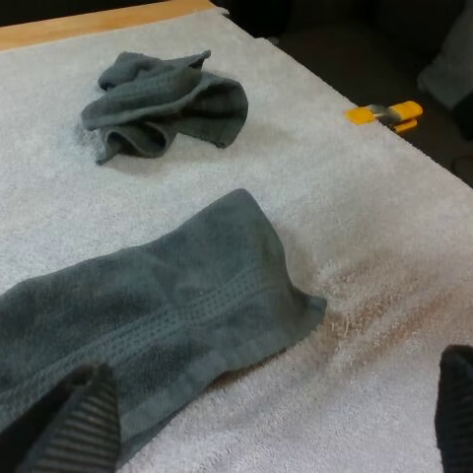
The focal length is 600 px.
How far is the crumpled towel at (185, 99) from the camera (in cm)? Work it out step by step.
Actual span: about 17.1 cm
Edge pixels: (81, 111), (244, 93)
Apparent span = sqrt((244 - 81)^2 + (111 - 93)^2) = 164 px
Distance from the camera = focal length * actual span / apparent span = 600 * 17.1 / 164 = 62.6 cm
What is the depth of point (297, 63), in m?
0.805
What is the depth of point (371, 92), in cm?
121.4
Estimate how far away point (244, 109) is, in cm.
65.2
